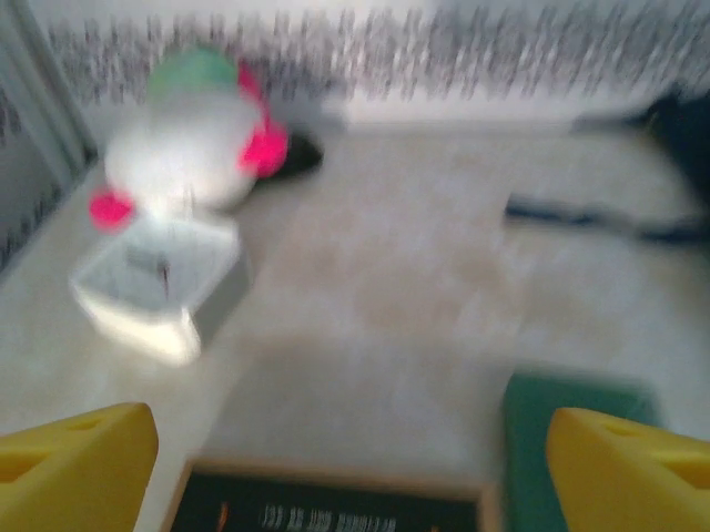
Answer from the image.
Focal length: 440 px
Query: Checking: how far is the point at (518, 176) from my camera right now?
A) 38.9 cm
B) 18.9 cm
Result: A
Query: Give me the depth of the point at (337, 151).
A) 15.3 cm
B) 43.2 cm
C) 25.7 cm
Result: B
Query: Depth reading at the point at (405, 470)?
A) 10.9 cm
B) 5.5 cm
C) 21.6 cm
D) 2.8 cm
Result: C
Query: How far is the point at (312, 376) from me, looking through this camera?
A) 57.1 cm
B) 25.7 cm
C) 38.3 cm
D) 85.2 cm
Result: B
